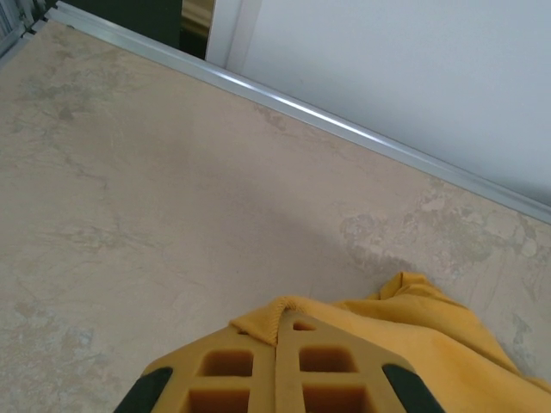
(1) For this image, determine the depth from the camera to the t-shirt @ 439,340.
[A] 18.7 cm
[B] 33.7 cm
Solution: B
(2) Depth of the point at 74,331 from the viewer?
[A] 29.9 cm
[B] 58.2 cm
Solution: A
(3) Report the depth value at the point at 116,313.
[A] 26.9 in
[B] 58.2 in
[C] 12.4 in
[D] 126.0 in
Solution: C
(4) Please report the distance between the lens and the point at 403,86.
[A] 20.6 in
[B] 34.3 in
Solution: A
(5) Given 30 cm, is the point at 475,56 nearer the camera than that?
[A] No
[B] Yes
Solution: A
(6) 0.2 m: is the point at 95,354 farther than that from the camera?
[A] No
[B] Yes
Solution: B
